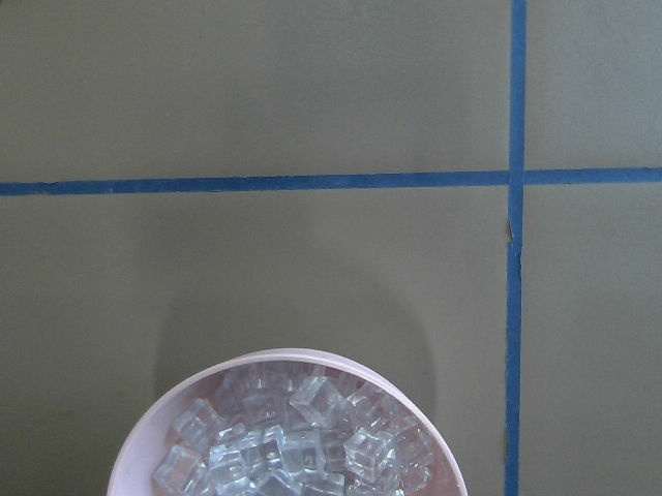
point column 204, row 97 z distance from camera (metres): 0.340
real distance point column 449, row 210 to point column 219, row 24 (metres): 0.207
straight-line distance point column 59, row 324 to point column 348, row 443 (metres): 0.234
